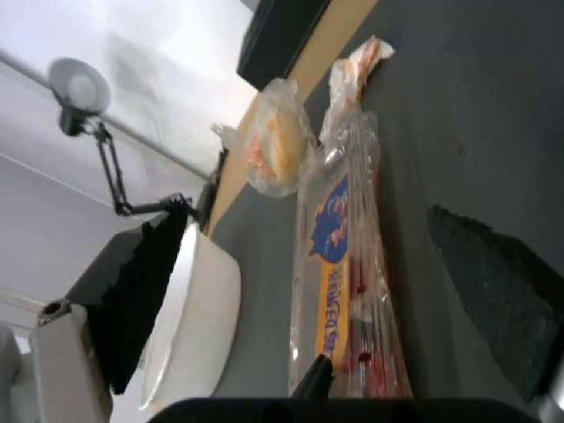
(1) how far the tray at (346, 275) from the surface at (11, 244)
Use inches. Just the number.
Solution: 50.1
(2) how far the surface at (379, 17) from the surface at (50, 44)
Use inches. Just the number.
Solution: 36.5
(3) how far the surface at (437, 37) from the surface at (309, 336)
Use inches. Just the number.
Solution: 8.7
